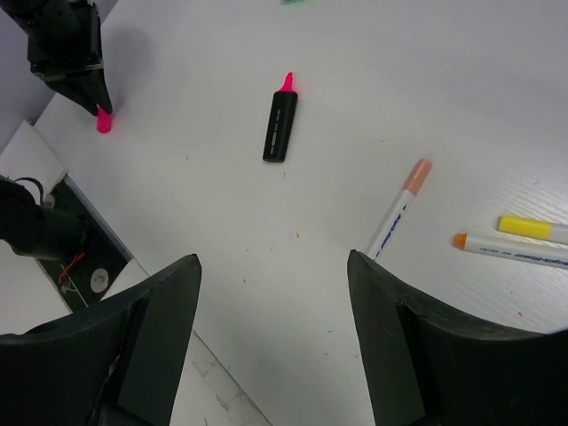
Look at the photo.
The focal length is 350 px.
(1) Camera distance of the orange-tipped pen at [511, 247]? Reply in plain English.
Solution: The depth is 24.9 cm.
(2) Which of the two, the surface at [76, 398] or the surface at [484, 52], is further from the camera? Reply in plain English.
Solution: That's the surface at [484, 52].
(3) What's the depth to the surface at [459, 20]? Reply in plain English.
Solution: Its depth is about 31.5 cm.
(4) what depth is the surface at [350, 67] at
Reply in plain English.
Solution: Roughly 35.1 cm from the viewpoint.
